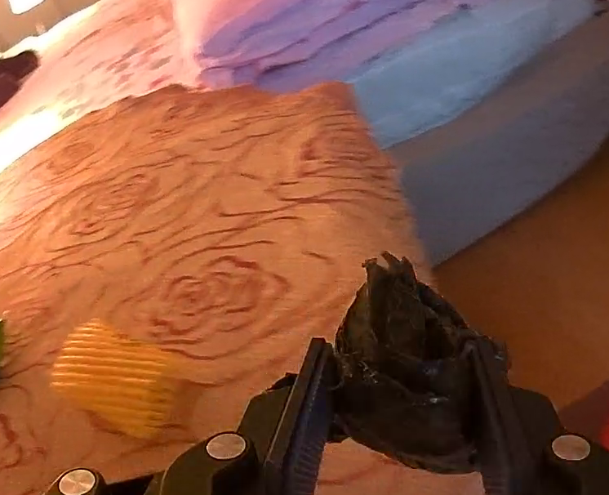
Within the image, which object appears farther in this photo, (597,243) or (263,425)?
(597,243)

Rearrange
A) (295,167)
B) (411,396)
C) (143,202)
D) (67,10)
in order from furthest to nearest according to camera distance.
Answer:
(67,10), (143,202), (295,167), (411,396)

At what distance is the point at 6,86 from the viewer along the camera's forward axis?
1.42m

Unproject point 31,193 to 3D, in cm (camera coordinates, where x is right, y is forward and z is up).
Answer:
(-29.8, 48.5, 5.4)

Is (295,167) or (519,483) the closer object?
(519,483)

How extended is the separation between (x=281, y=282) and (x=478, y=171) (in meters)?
0.69

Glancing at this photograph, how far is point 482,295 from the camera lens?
0.90 metres

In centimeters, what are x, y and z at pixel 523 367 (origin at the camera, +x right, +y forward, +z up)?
(36.5, 77.9, -20.7)

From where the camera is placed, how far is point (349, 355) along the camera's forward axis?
0.10 m

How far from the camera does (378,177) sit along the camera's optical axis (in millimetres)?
320

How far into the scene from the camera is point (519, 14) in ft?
2.64

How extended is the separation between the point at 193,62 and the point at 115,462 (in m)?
0.69

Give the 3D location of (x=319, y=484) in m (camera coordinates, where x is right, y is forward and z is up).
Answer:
(0.003, 0.180, -0.091)

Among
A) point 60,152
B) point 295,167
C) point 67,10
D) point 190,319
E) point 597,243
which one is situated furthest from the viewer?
point 67,10

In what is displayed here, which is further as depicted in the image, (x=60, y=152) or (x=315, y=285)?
(x=60, y=152)

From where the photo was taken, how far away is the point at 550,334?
79.5 cm

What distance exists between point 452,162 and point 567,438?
800 mm

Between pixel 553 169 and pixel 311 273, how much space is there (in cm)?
85.3

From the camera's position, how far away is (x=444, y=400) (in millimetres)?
89

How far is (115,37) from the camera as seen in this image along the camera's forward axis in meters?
1.34

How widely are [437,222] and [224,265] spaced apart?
68.1 cm

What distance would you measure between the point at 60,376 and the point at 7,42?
3.88 metres

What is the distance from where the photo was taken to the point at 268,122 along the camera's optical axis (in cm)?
37.4
